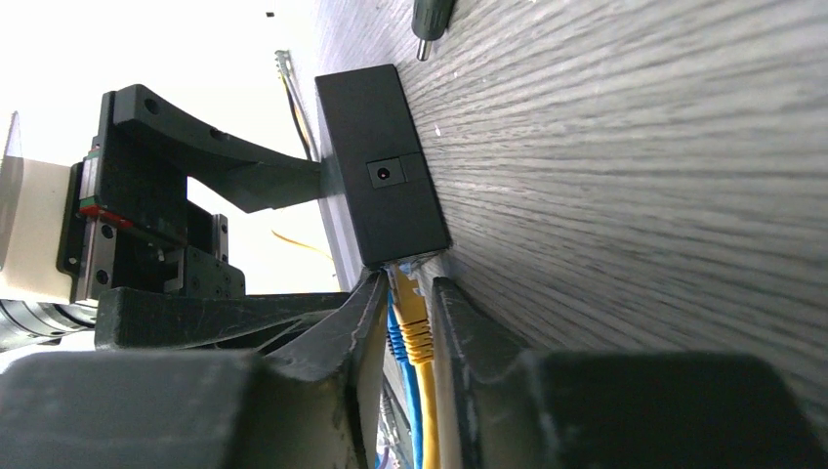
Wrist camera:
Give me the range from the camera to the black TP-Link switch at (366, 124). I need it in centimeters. 14.1
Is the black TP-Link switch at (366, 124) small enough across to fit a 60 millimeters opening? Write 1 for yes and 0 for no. 1
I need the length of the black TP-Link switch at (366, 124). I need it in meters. 0.068
